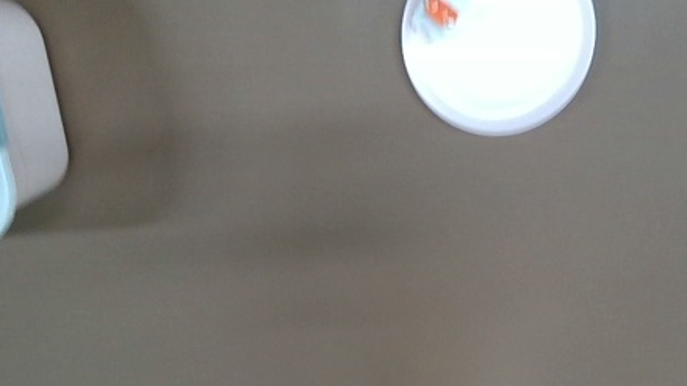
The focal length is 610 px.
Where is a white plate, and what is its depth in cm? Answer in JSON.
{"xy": [512, 63], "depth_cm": 59.8}
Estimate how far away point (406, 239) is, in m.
0.65
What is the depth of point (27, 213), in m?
0.65
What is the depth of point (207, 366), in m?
0.70
